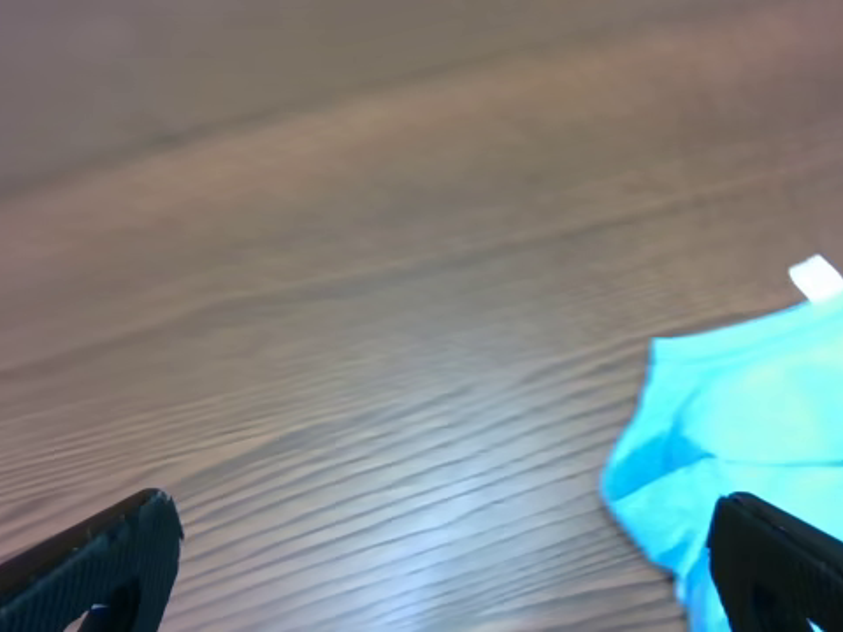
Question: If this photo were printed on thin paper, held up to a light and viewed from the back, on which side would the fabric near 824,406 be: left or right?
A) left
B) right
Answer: A) left

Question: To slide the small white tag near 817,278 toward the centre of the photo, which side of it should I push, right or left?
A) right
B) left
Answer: A) right

